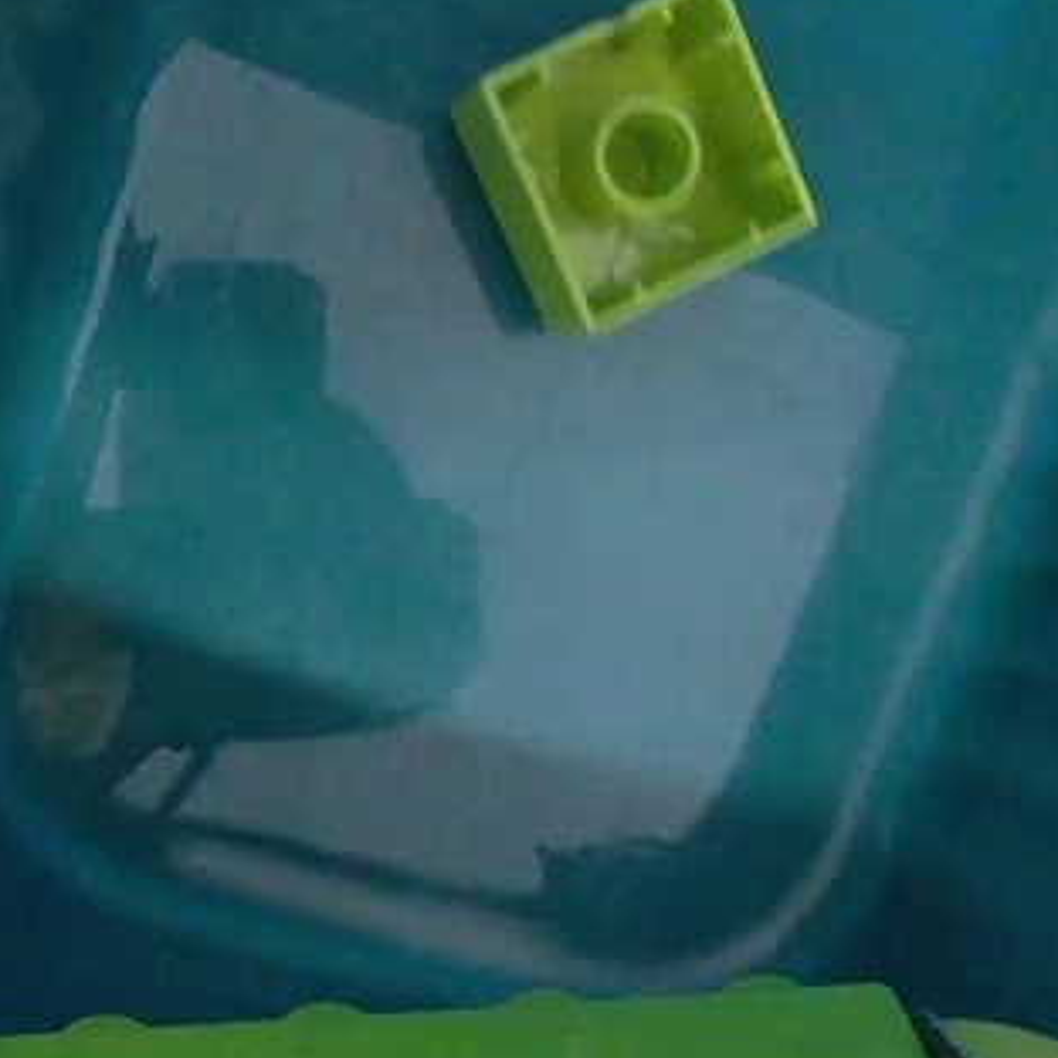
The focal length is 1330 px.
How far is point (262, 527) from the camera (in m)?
0.178
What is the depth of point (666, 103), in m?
0.159
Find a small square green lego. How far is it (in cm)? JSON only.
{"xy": [632, 150], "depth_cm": 16.3}
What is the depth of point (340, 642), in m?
0.183
